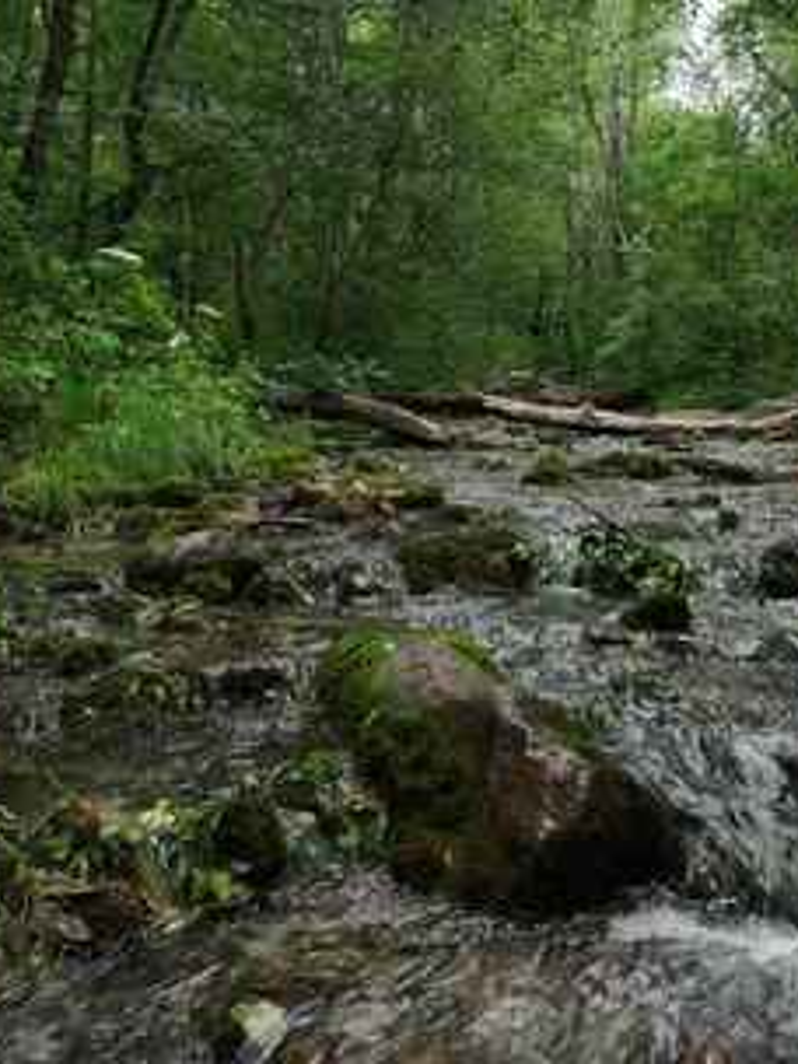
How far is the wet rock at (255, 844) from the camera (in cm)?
317.2
